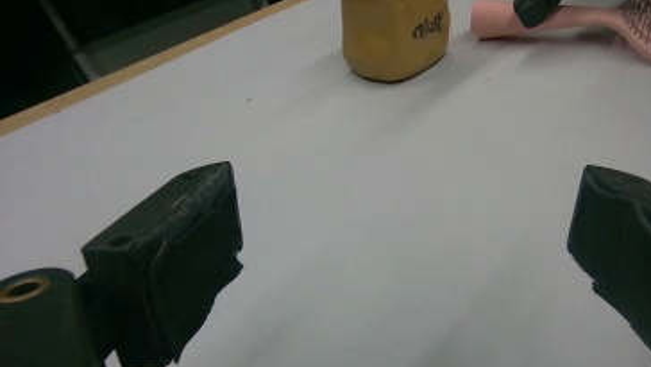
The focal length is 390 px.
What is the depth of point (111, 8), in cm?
139.9
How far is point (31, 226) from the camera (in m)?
0.216
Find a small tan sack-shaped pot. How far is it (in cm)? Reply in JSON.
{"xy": [396, 15], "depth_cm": 25.3}
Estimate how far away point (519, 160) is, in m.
0.207
